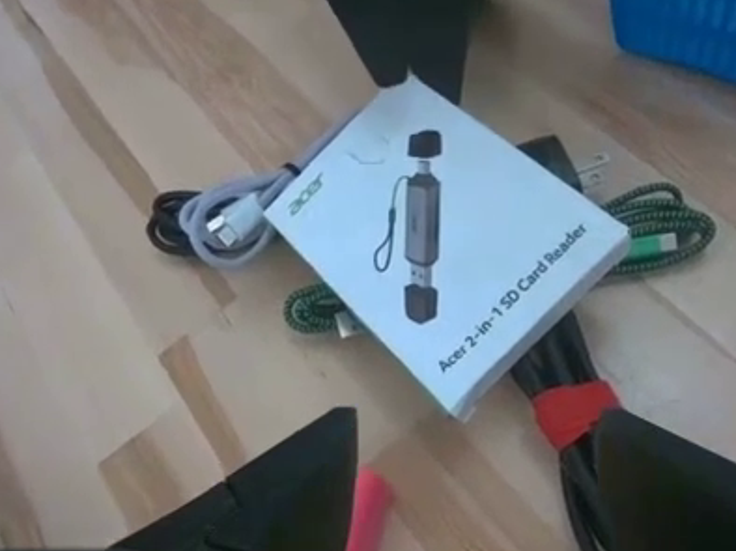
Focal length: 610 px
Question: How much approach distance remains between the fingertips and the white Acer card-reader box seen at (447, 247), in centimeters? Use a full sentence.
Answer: Depth-wise, along the approach, the white Acer card-reader box lies in front of the fingers by 11.5 centimetres.

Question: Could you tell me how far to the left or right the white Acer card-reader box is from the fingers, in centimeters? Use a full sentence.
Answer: Relative to the jaws, the side-to-side position of the white Acer card-reader box is 0.1 centimetres to the left.

